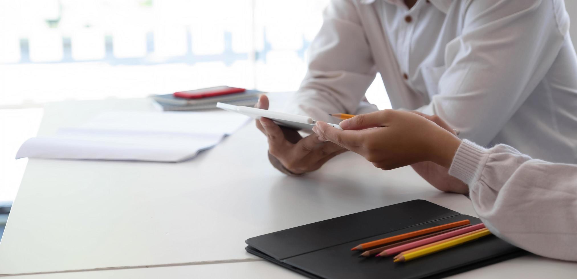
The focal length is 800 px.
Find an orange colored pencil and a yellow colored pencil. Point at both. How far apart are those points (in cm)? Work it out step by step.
Orange colored pencil: pixel (408, 236), depth ≈ 97.5 cm
Yellow colored pencil: pixel (442, 246), depth ≈ 95.3 cm
Gap in the image plane ≈ 3.8 cm
Depth gap = 97.5 - 95.3 = 2.2 cm
Total distance = √(gap in the image plane² + depth gap²) = √(3.8² + 2.2²) = 4.4 cm
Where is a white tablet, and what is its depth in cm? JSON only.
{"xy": [275, 116], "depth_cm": 114.8}
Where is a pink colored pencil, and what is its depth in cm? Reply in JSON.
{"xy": [430, 240], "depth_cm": 95.9}
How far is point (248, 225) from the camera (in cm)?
108.2
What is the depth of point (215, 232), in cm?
106.3
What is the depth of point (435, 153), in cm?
106.8
